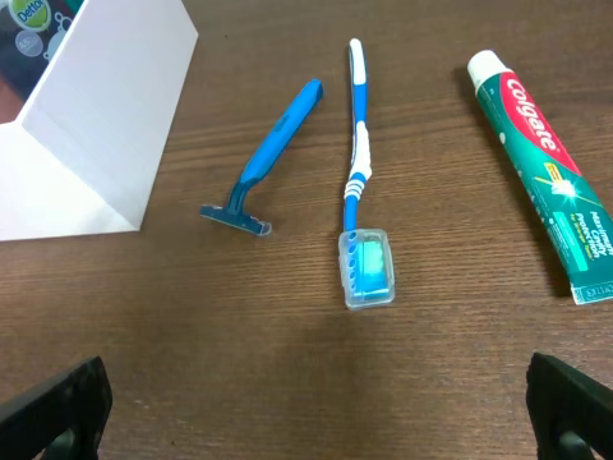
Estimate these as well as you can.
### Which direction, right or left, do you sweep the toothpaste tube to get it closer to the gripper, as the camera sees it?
Left

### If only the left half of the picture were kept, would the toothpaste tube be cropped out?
Yes

